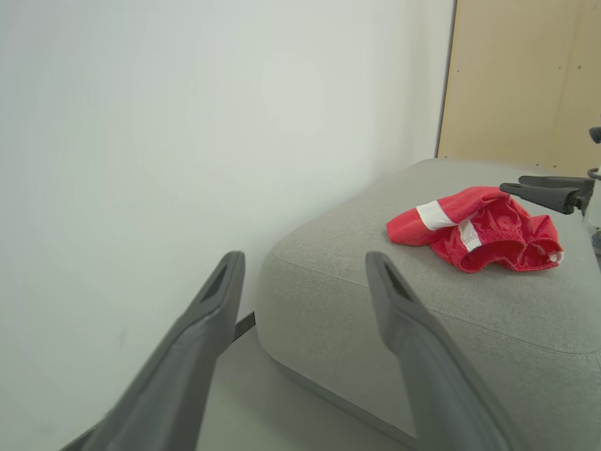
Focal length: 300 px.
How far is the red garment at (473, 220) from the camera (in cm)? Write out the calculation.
Real span ≈ 12.5 cm
Opposite edges: (473, 187), (475, 271)
Apparent span = √((475 − 473)² + (271 − 187)²) = 84 px
Distance from the camera = focal length × real span ÷ apparent span = 300 × 12.5 ÷ 84 = 44.6 cm
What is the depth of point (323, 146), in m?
1.001
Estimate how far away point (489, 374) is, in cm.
38.5
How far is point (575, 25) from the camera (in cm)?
153.9
